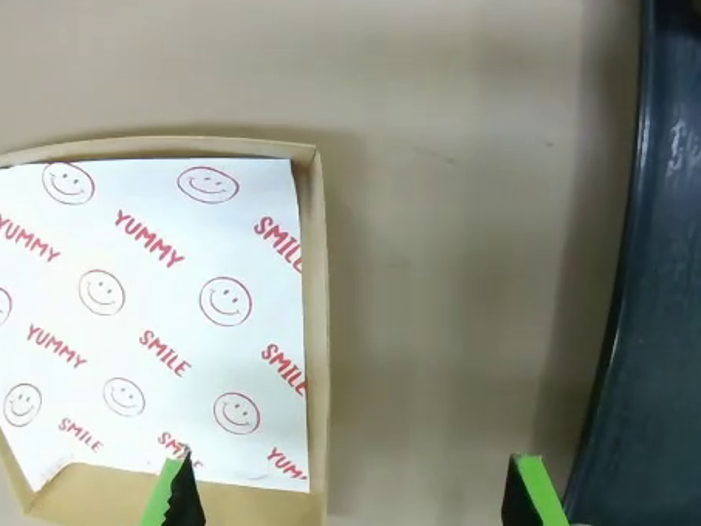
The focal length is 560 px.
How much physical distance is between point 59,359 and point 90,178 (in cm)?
7.9

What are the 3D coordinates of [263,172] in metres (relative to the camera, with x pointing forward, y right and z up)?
(0.154, -0.024, 0.025)

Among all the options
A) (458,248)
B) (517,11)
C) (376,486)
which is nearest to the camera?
(517,11)

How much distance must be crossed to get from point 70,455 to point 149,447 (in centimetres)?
4.1

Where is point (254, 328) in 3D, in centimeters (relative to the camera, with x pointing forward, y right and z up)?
(18.5, -3.2, -2.2)

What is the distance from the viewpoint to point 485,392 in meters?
0.183

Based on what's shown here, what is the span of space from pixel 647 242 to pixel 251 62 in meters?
0.130

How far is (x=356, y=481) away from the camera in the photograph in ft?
0.654

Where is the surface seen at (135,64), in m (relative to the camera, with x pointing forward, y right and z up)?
(0.163, -0.067, 0.064)

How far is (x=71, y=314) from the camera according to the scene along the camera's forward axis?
0.606 feet

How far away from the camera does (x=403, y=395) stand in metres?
0.186

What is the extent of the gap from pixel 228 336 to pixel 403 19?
0.381 ft

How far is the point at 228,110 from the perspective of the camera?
0.165 meters

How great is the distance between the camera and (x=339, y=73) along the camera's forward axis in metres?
0.158

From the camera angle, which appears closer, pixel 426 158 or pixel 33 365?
pixel 426 158

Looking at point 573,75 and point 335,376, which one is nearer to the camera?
point 573,75

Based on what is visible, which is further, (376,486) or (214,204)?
(376,486)

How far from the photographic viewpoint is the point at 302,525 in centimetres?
19.1

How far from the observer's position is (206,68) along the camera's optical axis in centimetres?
16.2

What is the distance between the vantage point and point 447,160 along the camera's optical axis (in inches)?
6.39

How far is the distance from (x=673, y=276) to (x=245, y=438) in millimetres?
160

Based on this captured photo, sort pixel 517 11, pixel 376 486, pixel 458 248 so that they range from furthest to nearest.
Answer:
pixel 376 486, pixel 458 248, pixel 517 11

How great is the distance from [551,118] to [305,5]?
7.9cm
